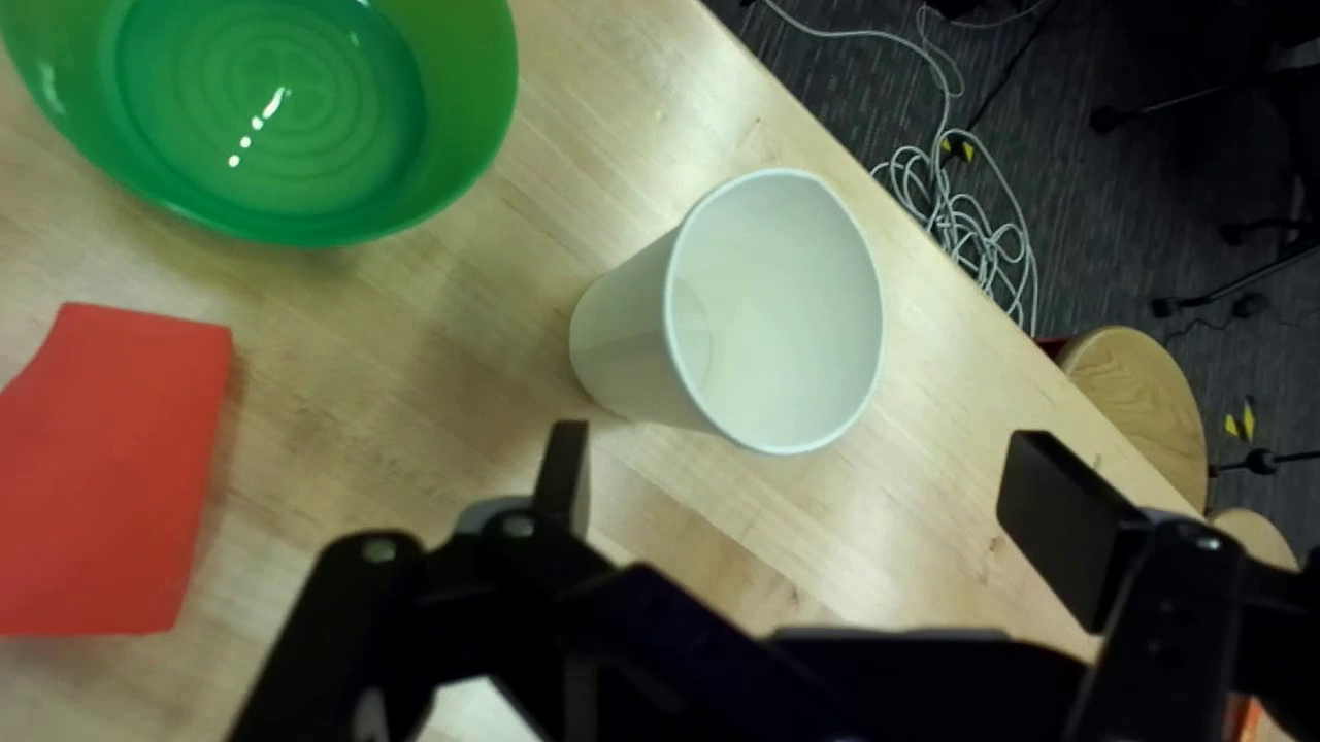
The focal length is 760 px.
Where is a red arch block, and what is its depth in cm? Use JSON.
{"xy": [108, 473], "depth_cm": 18.0}
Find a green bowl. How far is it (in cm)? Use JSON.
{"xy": [468, 123], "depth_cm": 23.8}
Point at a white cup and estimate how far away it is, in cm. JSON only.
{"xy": [634, 345], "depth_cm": 20.9}
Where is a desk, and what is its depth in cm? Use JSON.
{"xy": [607, 156], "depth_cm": 29.1}
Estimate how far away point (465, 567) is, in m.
0.11
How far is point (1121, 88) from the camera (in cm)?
236.3
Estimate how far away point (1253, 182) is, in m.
2.69
